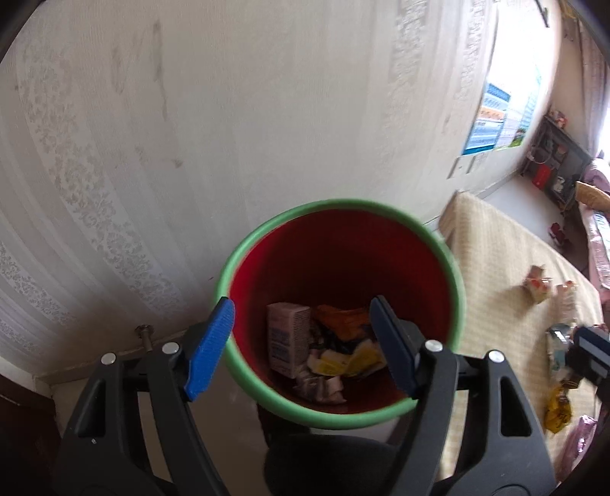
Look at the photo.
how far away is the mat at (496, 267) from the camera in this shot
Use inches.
10.2 in
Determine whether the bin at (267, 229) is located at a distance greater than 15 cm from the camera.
yep
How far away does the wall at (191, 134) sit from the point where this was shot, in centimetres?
24.2 cm
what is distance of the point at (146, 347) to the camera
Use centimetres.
41.3 cm
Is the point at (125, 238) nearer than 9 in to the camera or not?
nope
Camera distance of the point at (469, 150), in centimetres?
63.6 cm
